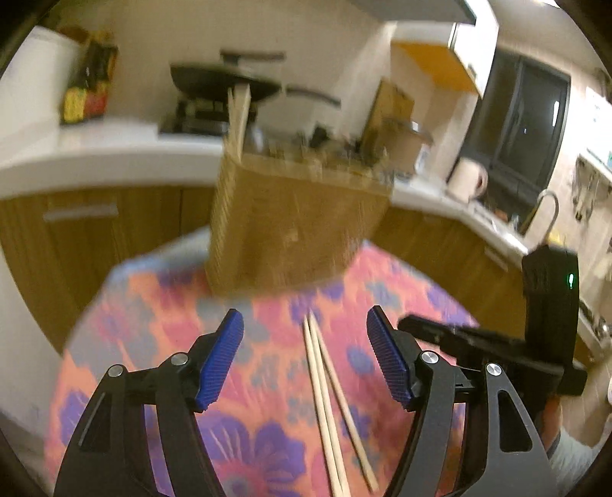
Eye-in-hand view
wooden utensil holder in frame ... Yep.
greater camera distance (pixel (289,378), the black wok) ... black wok
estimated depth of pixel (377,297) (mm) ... 324
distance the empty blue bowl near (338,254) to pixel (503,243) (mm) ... Empty blue bowl not found.
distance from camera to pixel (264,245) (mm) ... 213
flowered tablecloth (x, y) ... (260,401)
